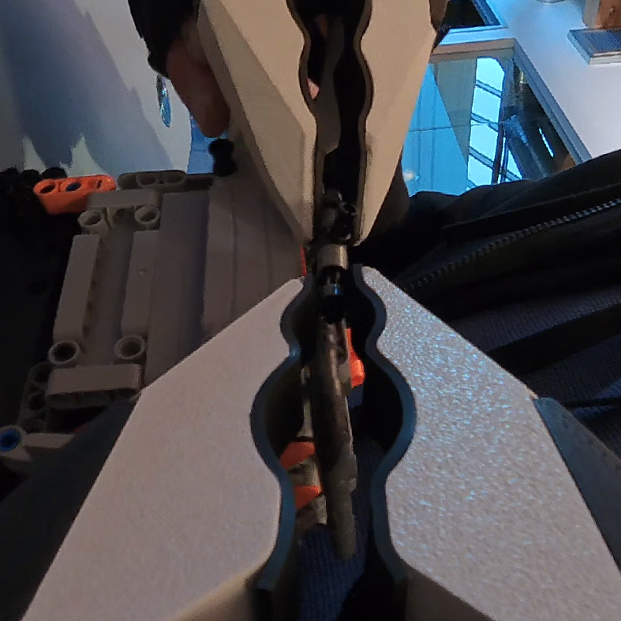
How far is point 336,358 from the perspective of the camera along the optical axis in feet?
0.463

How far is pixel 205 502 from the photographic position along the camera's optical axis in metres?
0.078

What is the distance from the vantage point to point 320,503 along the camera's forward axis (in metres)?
0.149

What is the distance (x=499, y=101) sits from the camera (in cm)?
460.7

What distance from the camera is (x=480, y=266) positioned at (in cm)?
31.0

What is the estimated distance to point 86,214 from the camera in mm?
189

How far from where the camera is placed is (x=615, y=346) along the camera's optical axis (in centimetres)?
26.8

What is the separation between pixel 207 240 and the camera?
0.174 meters

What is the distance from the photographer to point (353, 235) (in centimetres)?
16.1

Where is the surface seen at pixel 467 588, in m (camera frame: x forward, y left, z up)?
(0.065, -0.017, -0.030)
